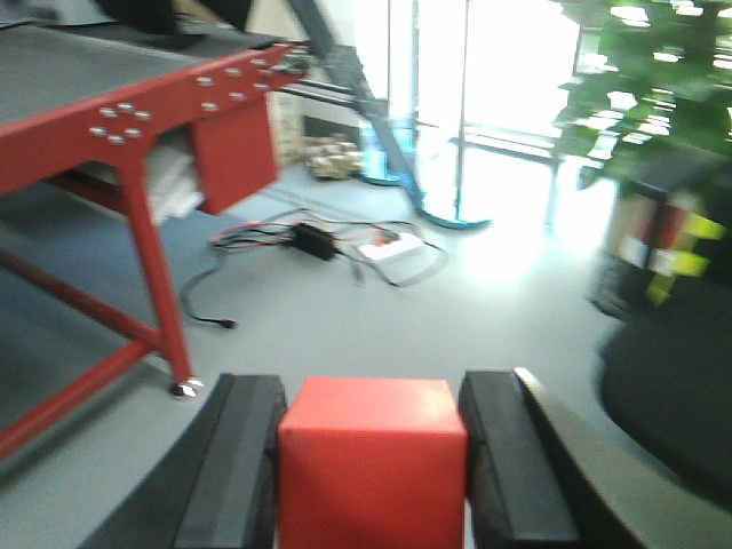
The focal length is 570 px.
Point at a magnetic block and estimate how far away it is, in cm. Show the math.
Pixel: (373, 463)
Opposite edges: (279, 462), (466, 462)
Span in the image = 466 - 279 = 187 px
Actual span ≈ 3.0 cm
Depth = focal length × actual span / span in the image = 570 × 3.0 / 187 = 9.1 cm
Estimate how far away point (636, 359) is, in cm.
91.6
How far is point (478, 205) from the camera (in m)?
2.286
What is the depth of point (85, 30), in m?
1.540
